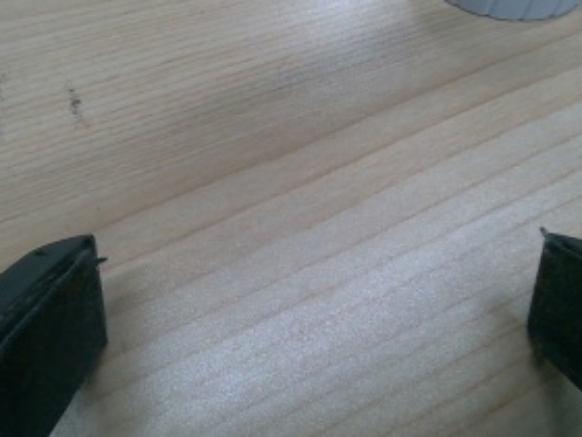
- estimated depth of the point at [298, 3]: 15 centimeters.
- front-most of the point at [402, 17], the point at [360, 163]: The point at [360, 163].
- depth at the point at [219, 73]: 13 centimeters.
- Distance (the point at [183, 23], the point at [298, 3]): 4 centimeters.
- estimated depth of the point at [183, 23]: 14 centimeters.
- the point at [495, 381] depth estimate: 9 centimeters.
